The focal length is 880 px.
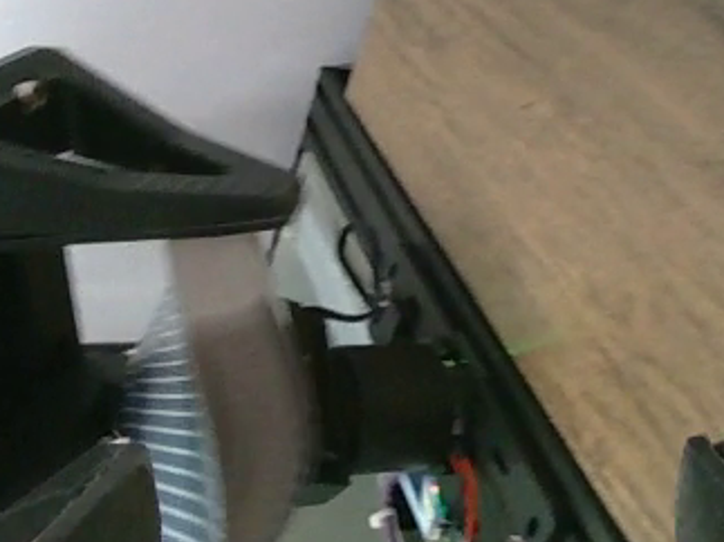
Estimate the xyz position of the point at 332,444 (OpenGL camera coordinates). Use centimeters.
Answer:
(-1.2, -7.6, -40.1)

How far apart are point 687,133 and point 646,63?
1.45 inches

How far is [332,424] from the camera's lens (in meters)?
0.40

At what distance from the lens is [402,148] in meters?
0.53

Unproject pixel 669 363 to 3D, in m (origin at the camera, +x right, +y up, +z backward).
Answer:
(0.114, -0.034, -0.324)

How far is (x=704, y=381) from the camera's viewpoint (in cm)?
30.8

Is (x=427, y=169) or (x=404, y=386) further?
(x=427, y=169)

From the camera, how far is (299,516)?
0.67m

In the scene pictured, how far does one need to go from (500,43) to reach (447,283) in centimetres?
13.1

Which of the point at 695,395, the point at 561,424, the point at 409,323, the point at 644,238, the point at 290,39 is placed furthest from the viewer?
the point at 290,39

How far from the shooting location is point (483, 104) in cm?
44.5

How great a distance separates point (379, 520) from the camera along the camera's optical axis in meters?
0.52

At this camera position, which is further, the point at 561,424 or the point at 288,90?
the point at 288,90

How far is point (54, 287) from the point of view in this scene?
8.50 inches

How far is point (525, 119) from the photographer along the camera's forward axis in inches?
16.16

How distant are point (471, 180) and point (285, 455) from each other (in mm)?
323

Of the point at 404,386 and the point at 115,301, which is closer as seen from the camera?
the point at 404,386

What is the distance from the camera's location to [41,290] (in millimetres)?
211

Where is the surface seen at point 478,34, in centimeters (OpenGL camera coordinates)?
(6.2, 12.5, -45.0)

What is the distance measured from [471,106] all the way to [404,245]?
0.320ft

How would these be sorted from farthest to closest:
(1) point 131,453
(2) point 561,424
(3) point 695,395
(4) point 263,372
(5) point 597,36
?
(2) point 561,424, (5) point 597,36, (3) point 695,395, (4) point 263,372, (1) point 131,453

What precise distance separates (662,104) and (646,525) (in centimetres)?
16.0

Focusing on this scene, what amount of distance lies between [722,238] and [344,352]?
19.3 centimetres
